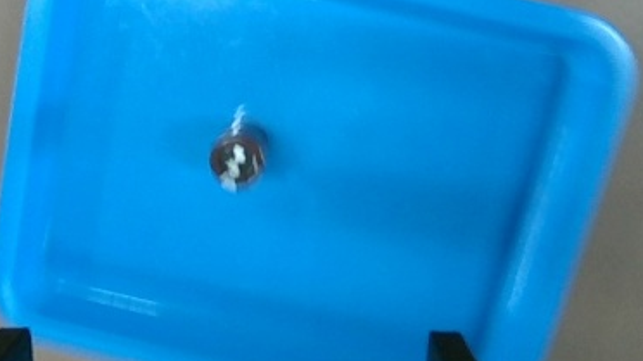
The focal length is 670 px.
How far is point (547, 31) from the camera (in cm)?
36.2
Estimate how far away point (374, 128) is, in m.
0.403
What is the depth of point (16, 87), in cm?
38.1
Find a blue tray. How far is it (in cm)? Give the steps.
Location: (441, 118)
Opposite edges: (13, 112), (581, 241)
Size in pixels = sqrt((581 - 13)^2 + (241 - 112)^2) = 582 px
Actual size ≈ 33.5 cm
Depth = focal length * actual size / size in pixels = 670 * 33.5 / 582 = 38.6 cm
